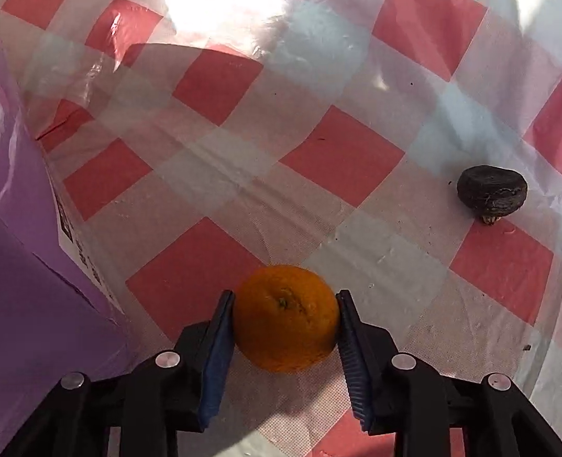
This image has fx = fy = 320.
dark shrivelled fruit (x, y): <492, 190>
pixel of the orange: <286, 318>
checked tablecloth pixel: <337, 156>
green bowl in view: 0
